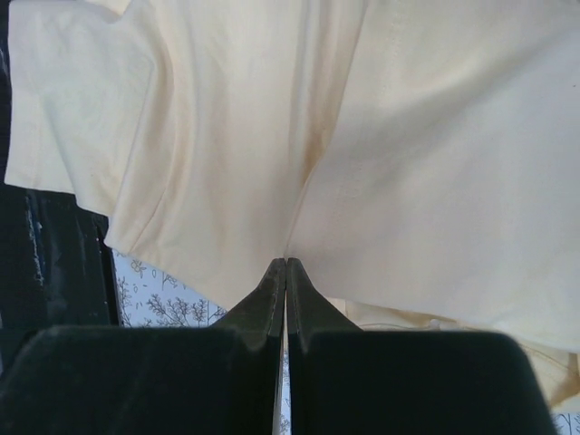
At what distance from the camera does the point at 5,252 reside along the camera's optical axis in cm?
31.4

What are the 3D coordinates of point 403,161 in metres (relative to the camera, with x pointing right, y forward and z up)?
(0.066, 0.208, 0.035)

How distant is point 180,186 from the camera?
263 mm

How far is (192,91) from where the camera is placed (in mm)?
249

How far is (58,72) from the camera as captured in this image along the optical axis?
0.27m

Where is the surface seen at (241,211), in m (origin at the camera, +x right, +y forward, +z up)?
(-0.035, 0.254, 0.007)

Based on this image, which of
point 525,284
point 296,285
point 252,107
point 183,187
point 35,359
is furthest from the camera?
point 183,187

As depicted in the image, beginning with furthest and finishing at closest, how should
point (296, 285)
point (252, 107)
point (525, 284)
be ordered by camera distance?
1. point (252, 107)
2. point (525, 284)
3. point (296, 285)

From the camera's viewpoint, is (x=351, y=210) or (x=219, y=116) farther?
(x=219, y=116)

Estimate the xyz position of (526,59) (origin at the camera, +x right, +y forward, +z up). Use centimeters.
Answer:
(12.6, 18.7, 8.6)

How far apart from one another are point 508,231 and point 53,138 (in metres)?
0.33

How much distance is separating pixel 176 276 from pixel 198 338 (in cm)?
25.4

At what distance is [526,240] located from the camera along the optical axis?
0.20m

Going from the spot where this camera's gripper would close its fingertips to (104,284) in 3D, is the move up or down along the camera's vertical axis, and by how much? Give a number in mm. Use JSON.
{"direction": "down", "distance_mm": 33}

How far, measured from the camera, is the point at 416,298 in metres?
0.21

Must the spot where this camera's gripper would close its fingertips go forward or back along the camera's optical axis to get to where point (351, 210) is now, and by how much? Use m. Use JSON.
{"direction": "forward", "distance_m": 0.068}

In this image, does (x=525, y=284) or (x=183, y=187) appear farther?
(x=183, y=187)

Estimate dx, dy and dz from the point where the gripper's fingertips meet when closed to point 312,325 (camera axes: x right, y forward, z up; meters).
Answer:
(0.006, -0.070, -0.004)

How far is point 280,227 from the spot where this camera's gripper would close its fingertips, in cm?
10.1

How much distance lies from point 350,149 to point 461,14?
0.09m

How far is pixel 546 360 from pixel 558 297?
0.136ft

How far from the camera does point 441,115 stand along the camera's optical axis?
199mm

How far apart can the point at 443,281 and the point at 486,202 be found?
0.05 meters

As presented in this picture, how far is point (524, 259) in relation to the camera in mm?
201

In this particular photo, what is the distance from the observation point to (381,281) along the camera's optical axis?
0.709 ft

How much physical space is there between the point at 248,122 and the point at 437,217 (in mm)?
136

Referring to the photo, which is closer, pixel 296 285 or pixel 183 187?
pixel 296 285
